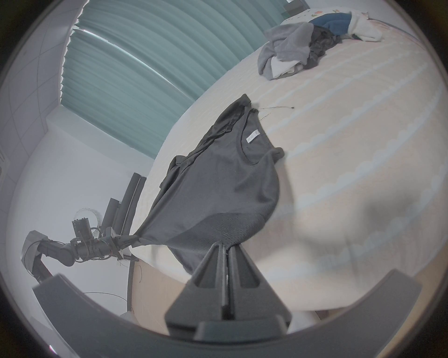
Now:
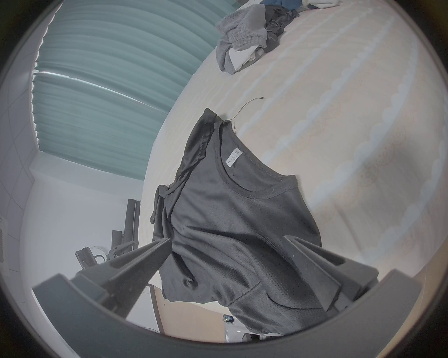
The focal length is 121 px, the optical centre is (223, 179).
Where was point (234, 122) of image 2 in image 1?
[262, 119]
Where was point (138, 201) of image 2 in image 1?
[143, 177]
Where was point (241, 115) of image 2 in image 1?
[270, 117]
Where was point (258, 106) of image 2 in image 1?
[287, 114]
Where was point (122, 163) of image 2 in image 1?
[137, 136]
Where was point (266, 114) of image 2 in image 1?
[292, 122]
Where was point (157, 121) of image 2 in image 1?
[182, 106]
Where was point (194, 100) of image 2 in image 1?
[226, 95]
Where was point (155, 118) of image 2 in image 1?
[182, 103]
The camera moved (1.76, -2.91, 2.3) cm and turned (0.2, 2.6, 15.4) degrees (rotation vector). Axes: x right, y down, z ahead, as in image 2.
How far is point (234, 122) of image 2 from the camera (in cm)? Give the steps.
Same point in image 1: (262, 119)
Lens distortion: small
With the camera's turn undone = (262, 119) rotated by (-0.2, -2.6, -15.4) degrees = (239, 113)
Disparity in y = 113 − 122 = -9 px, too small to triangulate
Estimated depth ≈ 22.4 cm
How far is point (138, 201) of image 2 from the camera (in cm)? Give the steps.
Same point in image 1: (143, 177)
Lens distortion: too large to triangulate
Estimated depth ≈ 209.4 cm
